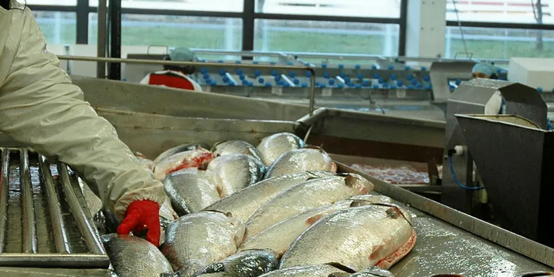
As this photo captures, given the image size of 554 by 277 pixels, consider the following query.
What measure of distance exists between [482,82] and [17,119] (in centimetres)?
298

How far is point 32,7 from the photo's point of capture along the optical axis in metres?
9.28

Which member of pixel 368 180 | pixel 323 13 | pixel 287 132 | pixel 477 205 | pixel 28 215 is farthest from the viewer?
pixel 323 13

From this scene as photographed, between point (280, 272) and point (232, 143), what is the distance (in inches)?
67.5

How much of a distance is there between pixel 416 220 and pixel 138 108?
276 cm

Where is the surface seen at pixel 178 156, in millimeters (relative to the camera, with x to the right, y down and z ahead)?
(-428, 78, 2945)

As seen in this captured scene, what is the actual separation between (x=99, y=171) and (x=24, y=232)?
0.76 m

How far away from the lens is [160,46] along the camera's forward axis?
7.65 metres

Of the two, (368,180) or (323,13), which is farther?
(323,13)

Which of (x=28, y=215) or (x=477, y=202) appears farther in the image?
(x=477, y=202)

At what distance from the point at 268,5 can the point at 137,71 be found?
343cm

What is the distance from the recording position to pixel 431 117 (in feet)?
23.8

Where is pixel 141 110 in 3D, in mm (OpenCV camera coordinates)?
(-915, -187, 4589)

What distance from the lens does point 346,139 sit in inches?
173

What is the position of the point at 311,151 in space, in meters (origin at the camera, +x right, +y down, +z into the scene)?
(0.15, 0.05, 2.90)

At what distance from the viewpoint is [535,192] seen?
114 inches

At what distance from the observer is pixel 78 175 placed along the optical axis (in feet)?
6.56

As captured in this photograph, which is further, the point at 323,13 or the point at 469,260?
the point at 323,13

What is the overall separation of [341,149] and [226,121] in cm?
150

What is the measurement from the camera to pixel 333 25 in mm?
10266

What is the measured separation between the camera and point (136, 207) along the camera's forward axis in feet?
6.15

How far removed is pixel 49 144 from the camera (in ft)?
6.54

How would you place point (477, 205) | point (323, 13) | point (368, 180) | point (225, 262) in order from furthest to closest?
point (323, 13) > point (477, 205) > point (368, 180) > point (225, 262)
